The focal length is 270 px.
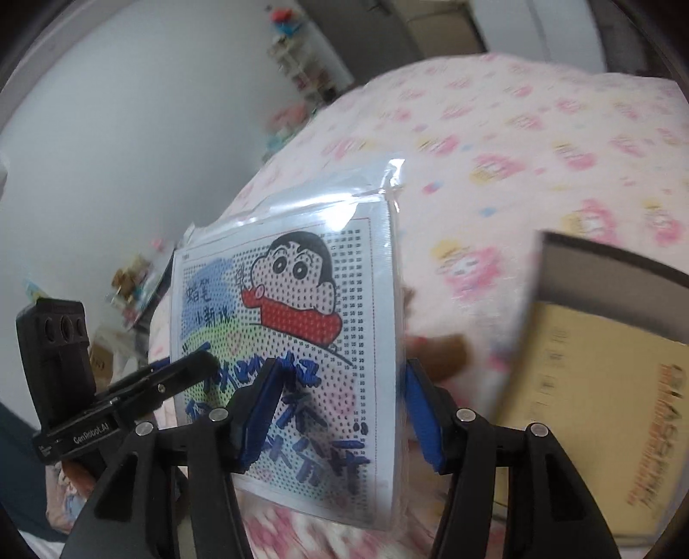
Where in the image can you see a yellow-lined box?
(594, 409)

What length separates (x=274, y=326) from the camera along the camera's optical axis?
14.3cm

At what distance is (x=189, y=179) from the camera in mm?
1538

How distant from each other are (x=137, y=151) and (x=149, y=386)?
1.926 m

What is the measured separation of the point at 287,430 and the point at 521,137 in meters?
0.550

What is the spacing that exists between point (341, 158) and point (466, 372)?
1.532 ft

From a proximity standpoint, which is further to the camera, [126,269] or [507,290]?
[126,269]

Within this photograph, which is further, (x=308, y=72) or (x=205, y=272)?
(x=308, y=72)

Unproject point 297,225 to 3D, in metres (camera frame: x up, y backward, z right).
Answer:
(0.038, -0.146, -0.025)

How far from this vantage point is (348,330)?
0.417ft

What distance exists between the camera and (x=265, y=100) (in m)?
1.649

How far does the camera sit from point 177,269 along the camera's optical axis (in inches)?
7.05

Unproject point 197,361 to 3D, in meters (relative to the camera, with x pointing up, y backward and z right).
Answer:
(-0.042, -0.142, -0.088)

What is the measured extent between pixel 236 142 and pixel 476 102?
1781 mm

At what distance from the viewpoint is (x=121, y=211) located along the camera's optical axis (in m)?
1.265

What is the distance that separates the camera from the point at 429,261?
0.303m

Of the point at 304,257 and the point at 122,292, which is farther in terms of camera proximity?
the point at 122,292

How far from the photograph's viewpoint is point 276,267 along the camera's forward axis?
0.149m
